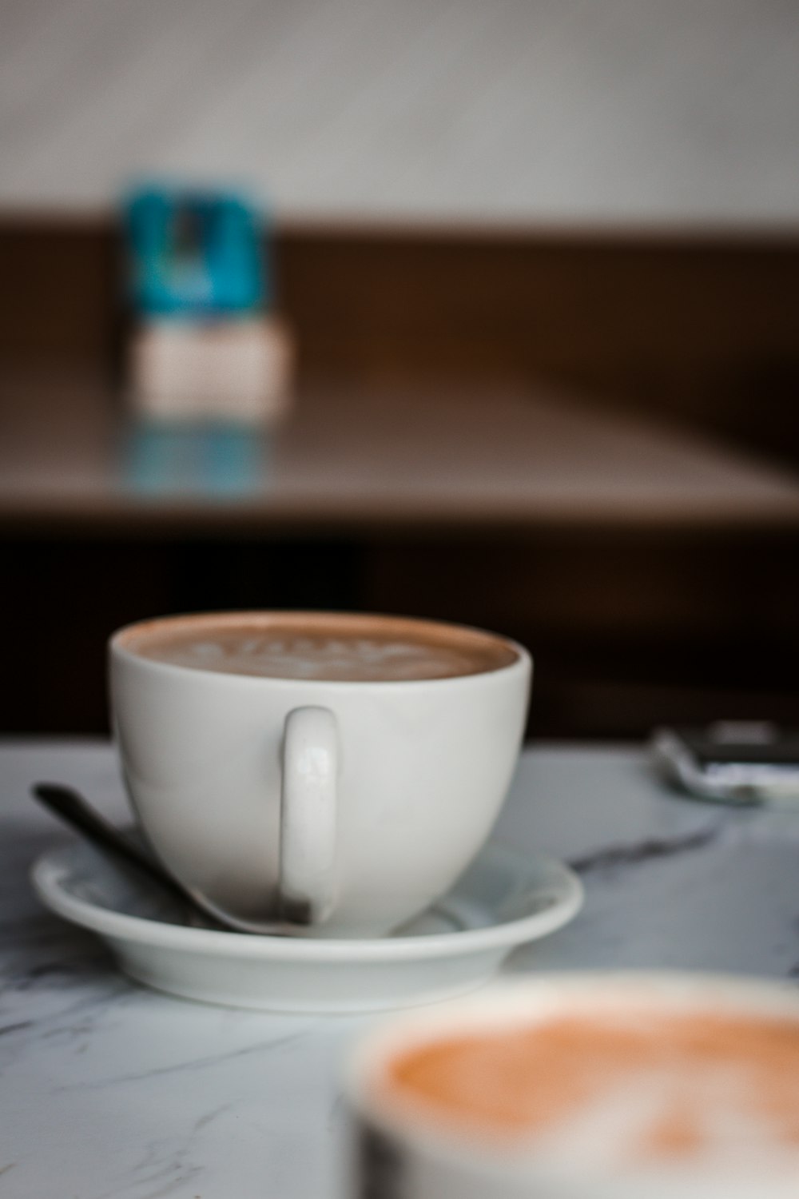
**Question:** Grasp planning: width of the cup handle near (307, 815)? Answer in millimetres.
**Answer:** About 13 mm across.

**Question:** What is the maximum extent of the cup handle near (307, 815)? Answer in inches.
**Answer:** About 2.1 in, I think.

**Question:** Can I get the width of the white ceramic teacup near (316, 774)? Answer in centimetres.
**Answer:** It's about 10.1 cm across.

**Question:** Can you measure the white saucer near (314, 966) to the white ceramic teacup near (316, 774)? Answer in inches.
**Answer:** They're about 2.0 in apart.

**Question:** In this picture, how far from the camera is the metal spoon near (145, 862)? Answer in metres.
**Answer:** About 0.644 m from the camera.

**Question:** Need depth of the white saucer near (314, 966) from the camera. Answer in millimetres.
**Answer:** About 585 mm from the camera.

